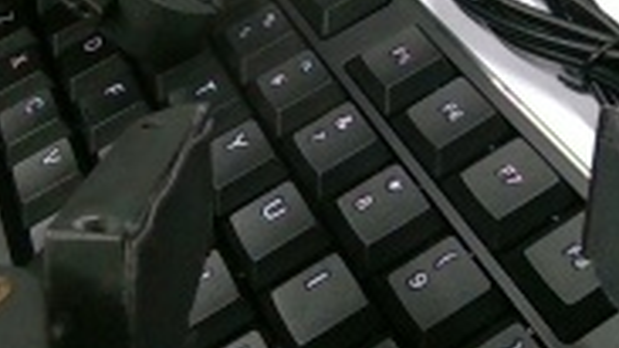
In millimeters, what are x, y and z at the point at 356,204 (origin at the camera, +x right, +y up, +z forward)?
(9, -6, 141)

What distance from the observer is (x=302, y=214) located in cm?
14.3

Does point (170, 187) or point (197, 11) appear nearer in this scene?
point (170, 187)

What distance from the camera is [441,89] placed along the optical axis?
0.150 metres

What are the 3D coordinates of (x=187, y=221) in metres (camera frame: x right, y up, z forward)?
(-0.014, -0.005, 0.085)

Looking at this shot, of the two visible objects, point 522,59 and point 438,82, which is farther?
point 522,59

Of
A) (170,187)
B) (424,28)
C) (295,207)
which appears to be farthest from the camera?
(424,28)

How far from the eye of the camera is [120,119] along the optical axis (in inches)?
6.66

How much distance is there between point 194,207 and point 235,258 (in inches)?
2.39

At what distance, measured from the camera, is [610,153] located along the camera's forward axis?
0.295ft

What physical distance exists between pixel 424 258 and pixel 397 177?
0.018 metres

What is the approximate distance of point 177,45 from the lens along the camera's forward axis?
17.1 cm

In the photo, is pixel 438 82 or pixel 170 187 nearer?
pixel 170 187

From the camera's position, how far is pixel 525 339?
119 mm

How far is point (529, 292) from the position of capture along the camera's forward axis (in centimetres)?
12.6

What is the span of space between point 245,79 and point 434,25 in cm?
4.5

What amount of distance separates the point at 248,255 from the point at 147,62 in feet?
0.198

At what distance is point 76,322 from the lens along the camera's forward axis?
0.231ft

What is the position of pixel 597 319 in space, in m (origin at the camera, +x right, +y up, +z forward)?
(0.047, -0.024, 0.121)

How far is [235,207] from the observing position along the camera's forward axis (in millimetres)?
150

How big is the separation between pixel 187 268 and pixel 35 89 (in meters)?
0.115

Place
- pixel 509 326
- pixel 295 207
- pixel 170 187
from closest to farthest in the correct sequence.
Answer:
pixel 170 187 → pixel 509 326 → pixel 295 207
